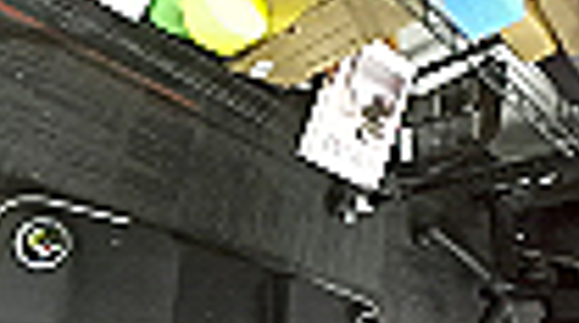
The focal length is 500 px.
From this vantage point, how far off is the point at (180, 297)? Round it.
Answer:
67 cm
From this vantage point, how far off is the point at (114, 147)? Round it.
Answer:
89 cm
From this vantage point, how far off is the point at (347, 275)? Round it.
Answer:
124 cm
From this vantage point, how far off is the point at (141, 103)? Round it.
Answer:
94 cm
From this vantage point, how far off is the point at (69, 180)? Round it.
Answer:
83 cm
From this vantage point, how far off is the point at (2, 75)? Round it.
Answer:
78 cm
